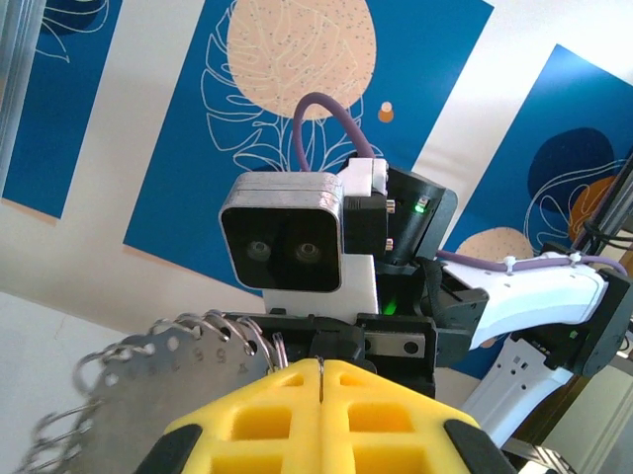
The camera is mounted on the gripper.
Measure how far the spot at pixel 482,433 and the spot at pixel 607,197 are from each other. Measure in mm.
821 millimeters.
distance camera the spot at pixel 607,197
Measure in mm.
702 millimeters.
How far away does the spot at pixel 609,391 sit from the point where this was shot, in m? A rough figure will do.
1.46 meters.
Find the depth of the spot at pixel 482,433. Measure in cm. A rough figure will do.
6 centimeters.
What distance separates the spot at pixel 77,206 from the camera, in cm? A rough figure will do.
67 centimeters.
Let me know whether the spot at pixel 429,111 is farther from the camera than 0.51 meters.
Yes.
